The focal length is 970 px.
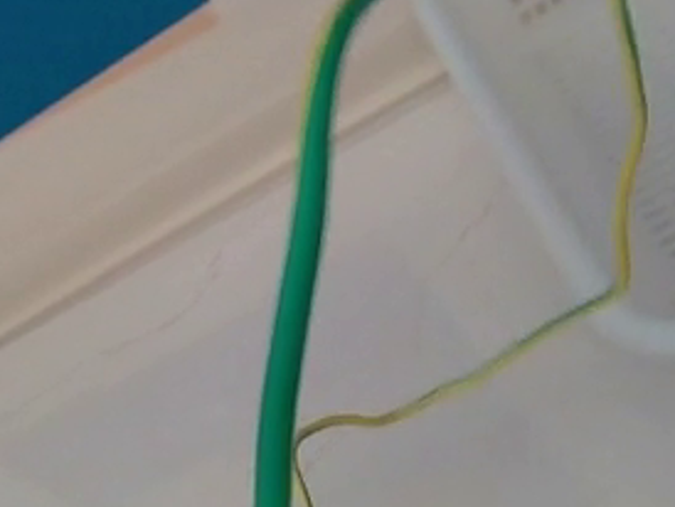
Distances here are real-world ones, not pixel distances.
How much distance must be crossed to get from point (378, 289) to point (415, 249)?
3.2cm

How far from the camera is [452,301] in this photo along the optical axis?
1.764 ft

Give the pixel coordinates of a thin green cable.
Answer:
[296, 345]

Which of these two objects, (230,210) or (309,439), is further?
(230,210)

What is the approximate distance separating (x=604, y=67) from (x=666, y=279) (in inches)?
6.10

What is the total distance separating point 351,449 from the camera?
1.675 ft

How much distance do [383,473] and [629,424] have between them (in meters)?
0.123

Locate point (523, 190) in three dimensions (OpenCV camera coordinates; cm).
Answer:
(7.8, -2.6, 41.9)

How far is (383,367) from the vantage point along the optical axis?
53.3cm

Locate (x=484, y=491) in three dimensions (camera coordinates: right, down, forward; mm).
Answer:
(69, 113, 461)

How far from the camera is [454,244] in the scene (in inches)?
22.10

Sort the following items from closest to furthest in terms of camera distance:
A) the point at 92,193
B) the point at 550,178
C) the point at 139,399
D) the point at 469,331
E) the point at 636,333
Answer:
the point at 636,333 → the point at 550,178 → the point at 469,331 → the point at 139,399 → the point at 92,193

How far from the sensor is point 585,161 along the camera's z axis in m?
0.534

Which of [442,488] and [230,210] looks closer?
[442,488]

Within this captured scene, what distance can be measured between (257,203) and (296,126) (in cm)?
6.0

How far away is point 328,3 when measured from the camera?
2.039 ft

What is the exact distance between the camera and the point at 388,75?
2.188 ft

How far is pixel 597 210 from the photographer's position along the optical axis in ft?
1.650
